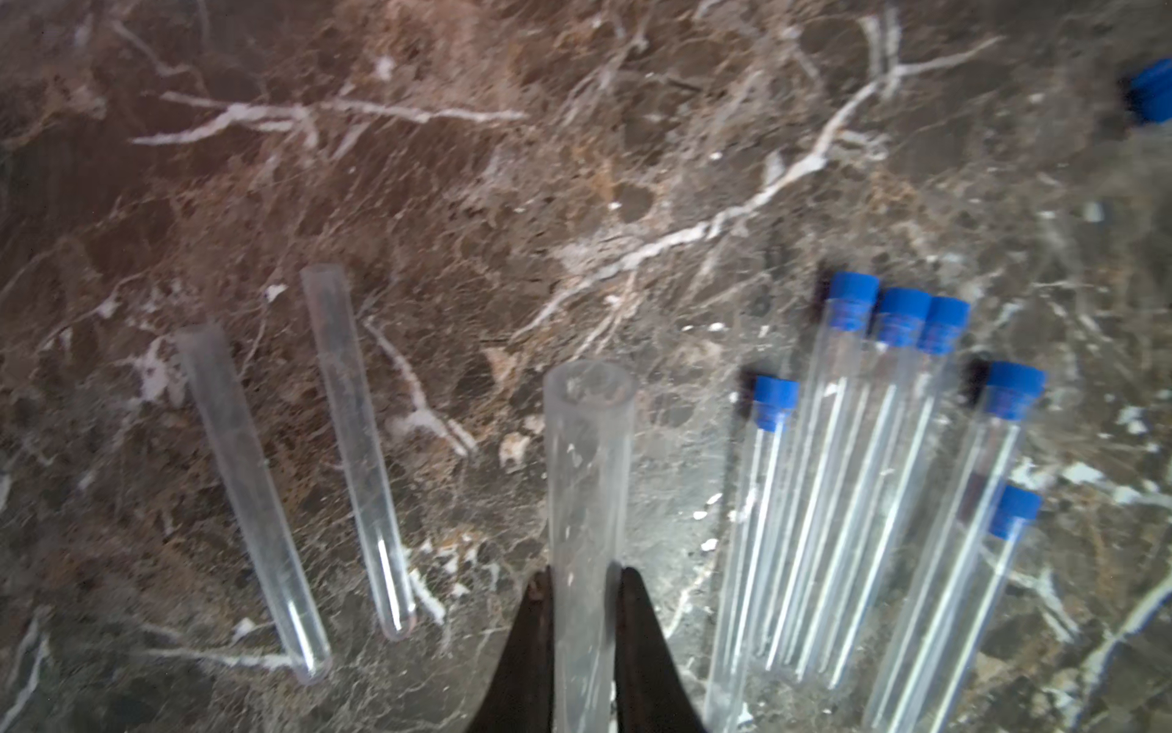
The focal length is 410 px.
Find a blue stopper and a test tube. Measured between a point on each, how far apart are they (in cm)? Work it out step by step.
Blue stopper: at (1019, 505), depth ~ 16.2 cm
Test tube: at (201, 342), depth ~ 17.8 cm
Offset across the image ~ 34.3 cm
Depth offset = 17.8 - 16.2 = 1.6 cm
Distance = sqrt(offset across the image**2 + depth offset**2) = sqrt(34.3**2 + 1.6**2) = 34.3 cm
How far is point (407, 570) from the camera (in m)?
0.181
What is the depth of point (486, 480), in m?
0.179
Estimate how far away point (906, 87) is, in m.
0.171
